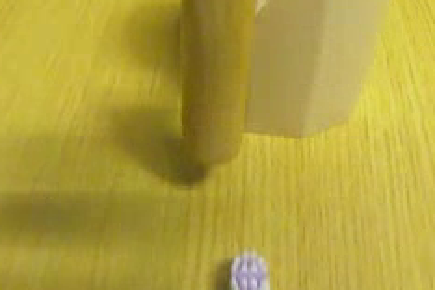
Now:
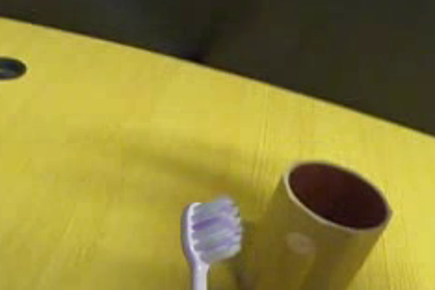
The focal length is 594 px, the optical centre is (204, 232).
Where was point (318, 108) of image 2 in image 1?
out of view
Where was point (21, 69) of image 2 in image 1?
out of view
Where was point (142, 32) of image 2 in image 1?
out of view
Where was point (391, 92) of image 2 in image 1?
out of view
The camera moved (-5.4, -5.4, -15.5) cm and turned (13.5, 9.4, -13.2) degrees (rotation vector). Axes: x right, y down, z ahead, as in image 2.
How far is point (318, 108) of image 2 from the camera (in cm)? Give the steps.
In image 1: out of view, so can't triangulate
Depth by eye ≈ 68.4 cm
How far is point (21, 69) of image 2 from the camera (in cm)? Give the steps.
In image 1: out of view, so can't triangulate
Depth by eye ≈ 57.9 cm
